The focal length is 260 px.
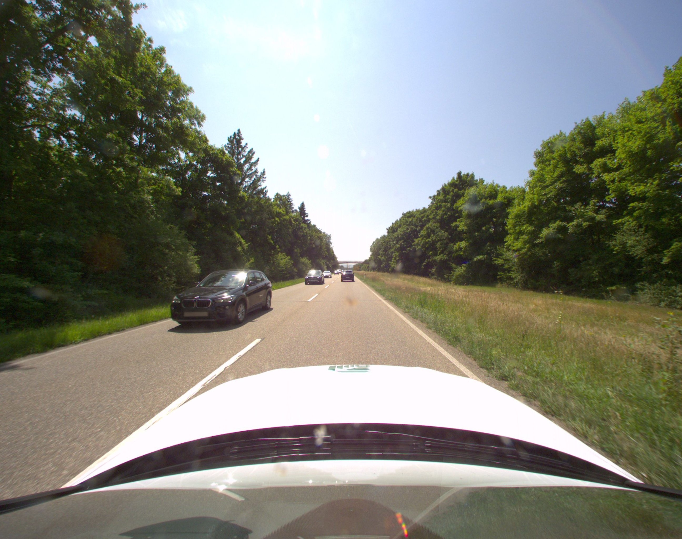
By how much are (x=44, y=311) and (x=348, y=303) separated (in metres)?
10.1

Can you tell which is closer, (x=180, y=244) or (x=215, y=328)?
(x=215, y=328)

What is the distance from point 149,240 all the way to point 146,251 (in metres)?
1.24

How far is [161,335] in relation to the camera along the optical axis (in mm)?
6291

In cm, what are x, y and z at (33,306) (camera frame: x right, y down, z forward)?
(-893, 110, 730)

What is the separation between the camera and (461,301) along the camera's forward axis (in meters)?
8.95

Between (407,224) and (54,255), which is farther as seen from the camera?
(407,224)

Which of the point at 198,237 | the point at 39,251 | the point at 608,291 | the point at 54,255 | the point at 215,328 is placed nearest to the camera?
the point at 215,328

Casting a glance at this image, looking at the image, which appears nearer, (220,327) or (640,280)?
(220,327)

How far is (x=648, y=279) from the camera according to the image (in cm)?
1512

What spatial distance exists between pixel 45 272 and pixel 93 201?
3.12m

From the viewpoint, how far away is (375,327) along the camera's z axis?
21.9ft

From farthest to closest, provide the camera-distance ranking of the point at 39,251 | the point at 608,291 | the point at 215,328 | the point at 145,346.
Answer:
the point at 608,291, the point at 39,251, the point at 215,328, the point at 145,346

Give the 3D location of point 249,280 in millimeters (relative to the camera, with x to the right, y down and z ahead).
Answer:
(-4144, 522, 11017)

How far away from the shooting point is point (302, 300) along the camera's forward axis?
13193 mm

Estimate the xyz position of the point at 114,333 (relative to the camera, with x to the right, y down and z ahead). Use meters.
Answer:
(-5.90, 1.64, 6.51)

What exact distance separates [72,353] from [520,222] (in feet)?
97.8

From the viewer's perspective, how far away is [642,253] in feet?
51.2

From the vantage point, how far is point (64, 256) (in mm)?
8693

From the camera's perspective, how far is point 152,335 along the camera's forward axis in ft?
20.8

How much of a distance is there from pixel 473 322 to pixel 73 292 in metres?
12.5

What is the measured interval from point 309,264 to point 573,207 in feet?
189

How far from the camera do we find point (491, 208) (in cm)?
3018
